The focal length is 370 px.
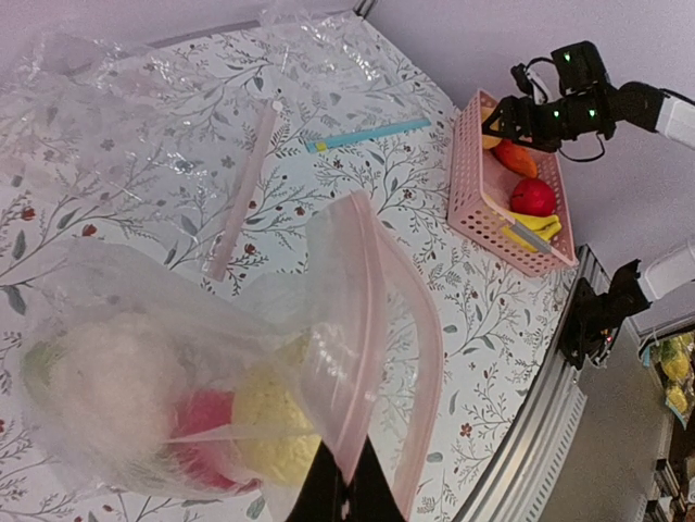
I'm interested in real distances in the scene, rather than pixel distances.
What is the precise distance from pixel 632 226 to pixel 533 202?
0.986 ft

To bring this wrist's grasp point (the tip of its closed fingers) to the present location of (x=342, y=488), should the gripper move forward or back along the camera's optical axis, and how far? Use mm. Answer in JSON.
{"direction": "back", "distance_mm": 23}

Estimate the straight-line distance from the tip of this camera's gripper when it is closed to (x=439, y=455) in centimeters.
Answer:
32.8

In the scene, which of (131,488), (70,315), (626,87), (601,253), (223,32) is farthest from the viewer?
(601,253)

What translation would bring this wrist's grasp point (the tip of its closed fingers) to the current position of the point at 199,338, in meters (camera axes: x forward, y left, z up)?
(0.209, 0.127, -0.020)

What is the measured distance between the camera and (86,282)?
279 mm

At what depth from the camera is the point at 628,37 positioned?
43.4cm

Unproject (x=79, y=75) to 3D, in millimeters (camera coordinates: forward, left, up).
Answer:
(341, 328, 224)

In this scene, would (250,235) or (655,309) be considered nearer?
(250,235)

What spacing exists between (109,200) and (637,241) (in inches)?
36.14

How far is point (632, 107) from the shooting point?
0.345 metres

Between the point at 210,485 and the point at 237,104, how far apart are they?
429 millimetres

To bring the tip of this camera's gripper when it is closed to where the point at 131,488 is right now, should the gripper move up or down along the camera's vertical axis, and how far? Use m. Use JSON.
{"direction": "down", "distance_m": 0.138}

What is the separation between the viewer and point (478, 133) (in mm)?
519

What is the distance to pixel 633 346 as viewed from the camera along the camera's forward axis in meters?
0.646

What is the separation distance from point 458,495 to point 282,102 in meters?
0.541

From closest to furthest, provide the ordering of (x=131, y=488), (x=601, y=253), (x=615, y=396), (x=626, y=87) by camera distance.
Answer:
(x=131, y=488)
(x=626, y=87)
(x=615, y=396)
(x=601, y=253)

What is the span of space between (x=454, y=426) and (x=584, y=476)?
30.8 cm

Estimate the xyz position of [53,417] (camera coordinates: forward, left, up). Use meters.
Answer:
(0.215, 0.233, -0.129)

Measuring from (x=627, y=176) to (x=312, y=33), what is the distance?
66.2cm

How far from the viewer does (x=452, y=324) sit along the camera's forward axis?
0.439m

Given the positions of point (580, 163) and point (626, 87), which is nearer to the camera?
point (626, 87)

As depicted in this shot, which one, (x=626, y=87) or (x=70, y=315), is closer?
(x=70, y=315)

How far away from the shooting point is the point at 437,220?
0.506 meters

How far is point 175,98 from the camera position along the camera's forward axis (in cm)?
40.3

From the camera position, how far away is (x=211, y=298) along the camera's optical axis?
0.328 metres

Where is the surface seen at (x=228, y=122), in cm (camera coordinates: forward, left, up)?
(42.2, 14.2, 16.5)
